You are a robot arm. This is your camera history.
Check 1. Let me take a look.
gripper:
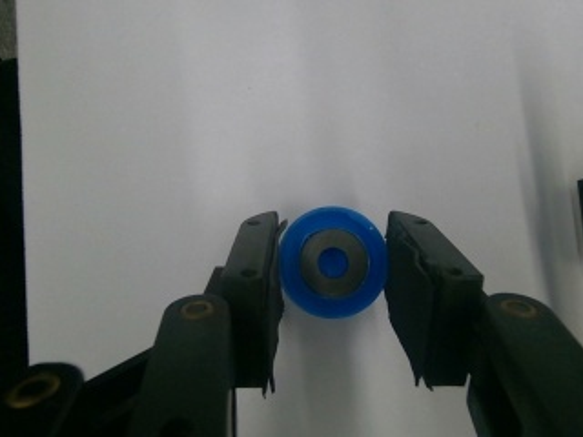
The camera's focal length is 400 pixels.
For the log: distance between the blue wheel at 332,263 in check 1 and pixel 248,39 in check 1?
8 centimetres

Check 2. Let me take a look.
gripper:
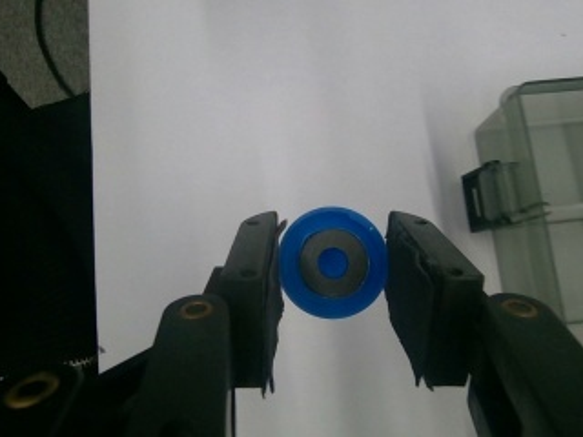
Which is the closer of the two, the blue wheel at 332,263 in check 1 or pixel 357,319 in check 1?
the blue wheel at 332,263 in check 1

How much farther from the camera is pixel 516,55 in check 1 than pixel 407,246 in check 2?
4 centimetres

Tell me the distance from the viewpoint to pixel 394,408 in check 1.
12 centimetres

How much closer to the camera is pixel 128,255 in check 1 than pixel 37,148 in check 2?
14 centimetres

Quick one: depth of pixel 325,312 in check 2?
9 centimetres

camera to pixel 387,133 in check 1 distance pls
12 centimetres

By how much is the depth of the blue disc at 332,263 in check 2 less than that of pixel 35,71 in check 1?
4 centimetres

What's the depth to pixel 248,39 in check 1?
13 centimetres

